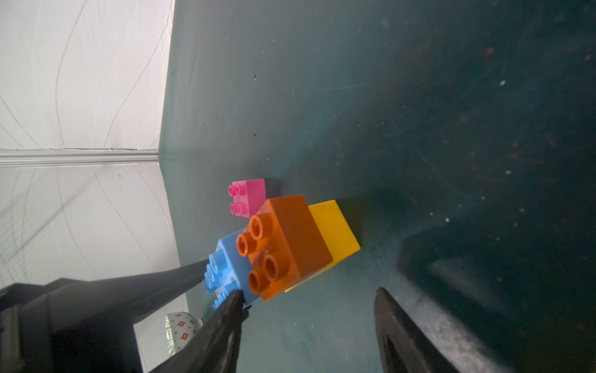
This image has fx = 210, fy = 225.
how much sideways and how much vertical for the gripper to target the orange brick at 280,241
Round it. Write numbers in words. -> left by one centimetre, then up by three centimetres
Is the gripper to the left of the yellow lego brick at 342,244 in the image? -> yes
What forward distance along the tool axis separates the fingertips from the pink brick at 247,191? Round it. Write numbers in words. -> ten centimetres
